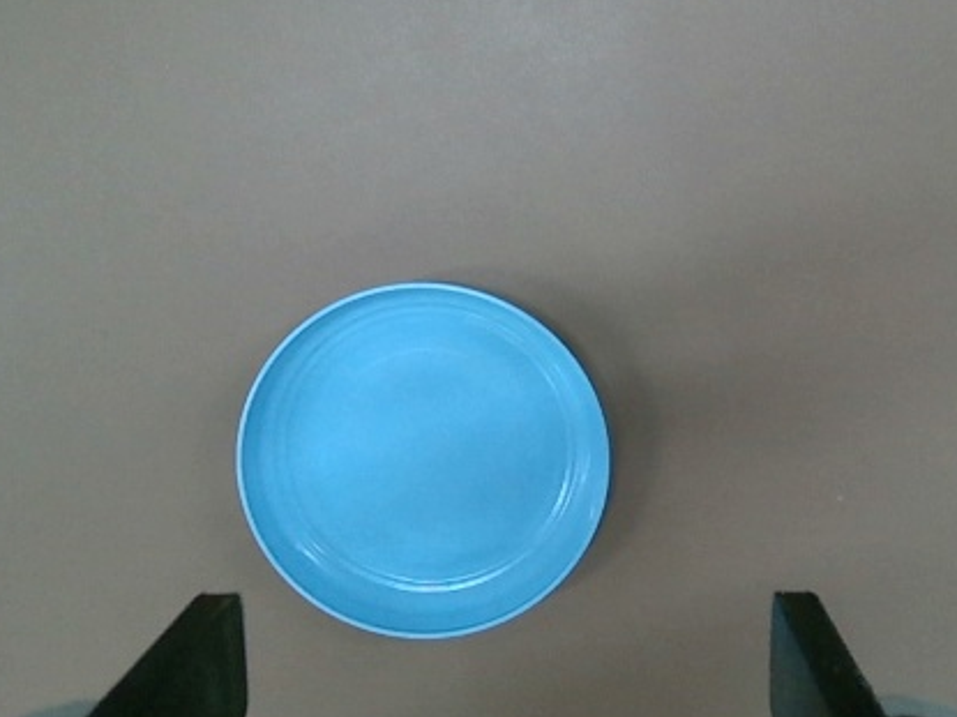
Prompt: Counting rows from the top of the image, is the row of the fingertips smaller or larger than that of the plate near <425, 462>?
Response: larger

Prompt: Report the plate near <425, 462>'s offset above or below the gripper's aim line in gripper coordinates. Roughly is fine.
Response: down by 7 centimeters

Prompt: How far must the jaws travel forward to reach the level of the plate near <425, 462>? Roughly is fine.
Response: 32 centimeters

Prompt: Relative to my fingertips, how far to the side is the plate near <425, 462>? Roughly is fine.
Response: left by 7 centimeters

